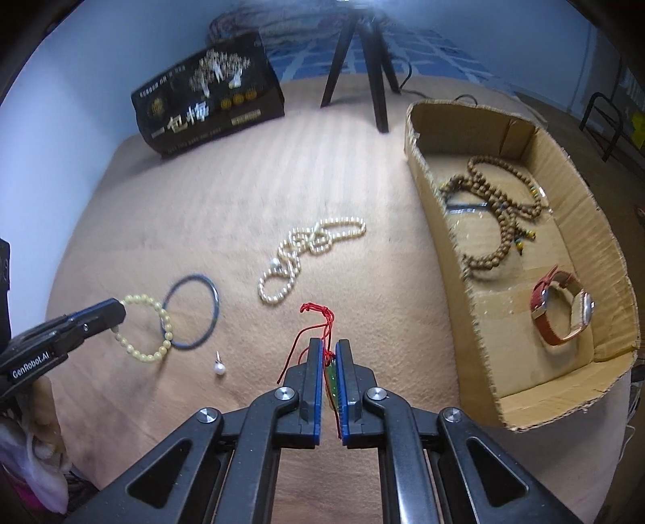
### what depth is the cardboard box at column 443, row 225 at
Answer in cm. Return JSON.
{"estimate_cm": 13.3}

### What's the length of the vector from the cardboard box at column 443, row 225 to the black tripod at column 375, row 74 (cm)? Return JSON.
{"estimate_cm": 23.5}

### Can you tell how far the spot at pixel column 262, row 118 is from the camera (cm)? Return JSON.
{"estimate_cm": 31.2}

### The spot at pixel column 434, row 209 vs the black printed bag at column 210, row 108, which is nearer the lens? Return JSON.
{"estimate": "spot at pixel column 434, row 209"}

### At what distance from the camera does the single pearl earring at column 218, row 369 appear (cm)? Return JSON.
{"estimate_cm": 17.1}

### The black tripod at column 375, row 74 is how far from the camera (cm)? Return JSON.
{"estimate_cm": 22.0}

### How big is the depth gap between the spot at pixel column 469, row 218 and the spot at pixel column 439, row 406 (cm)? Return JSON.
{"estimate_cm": 4.6}

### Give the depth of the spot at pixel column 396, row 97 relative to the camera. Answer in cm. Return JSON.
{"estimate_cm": 30.4}

